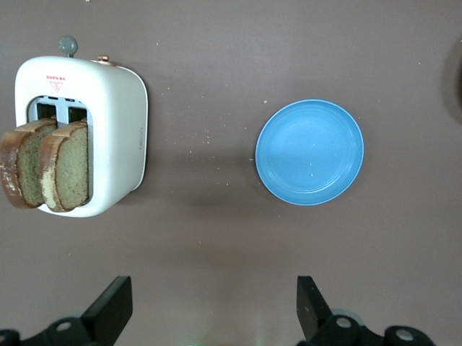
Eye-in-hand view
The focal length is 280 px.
If a tool sits on the right side of the toaster in the camera's view and pushes it sideways, will the toaster move away from the gripper?
Yes
Assuming x increases rightward, does the toaster have a smaller x-coordinate than the image's centre pixel?
Yes
In a selfie-style mirrored version of this photo, is the plate near [310, 144] on the left side?
Yes
Viewed in portrait after an anticlockwise quarter-turn, does the plate near [310, 144] lie toward the top or bottom?
Top
